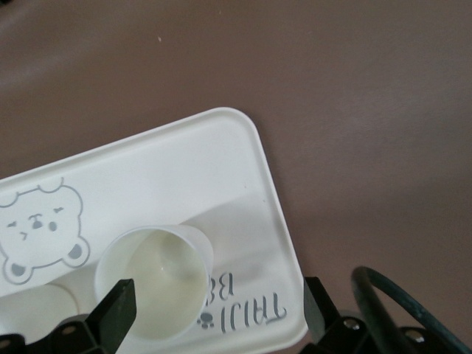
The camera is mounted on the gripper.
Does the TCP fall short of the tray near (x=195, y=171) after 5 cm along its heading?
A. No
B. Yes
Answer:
B.
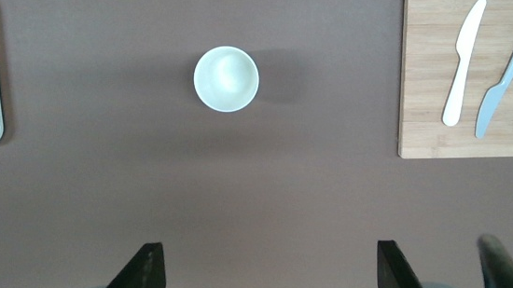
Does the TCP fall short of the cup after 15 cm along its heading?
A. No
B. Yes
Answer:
B.
